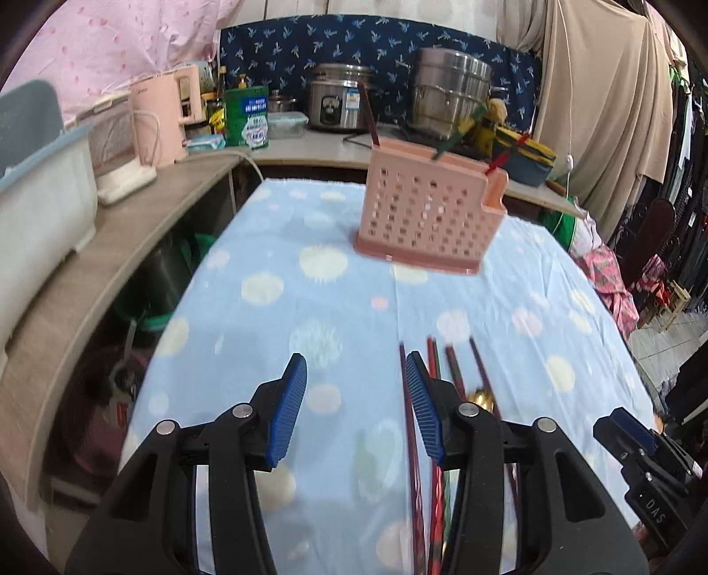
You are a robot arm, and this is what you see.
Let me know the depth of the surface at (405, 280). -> Approximately 33.3 cm.
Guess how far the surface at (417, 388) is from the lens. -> I'd say 10.0 cm.
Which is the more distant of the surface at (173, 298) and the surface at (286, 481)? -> The surface at (173, 298) is more distant.
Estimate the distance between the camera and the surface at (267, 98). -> I'd say 57.6 cm.
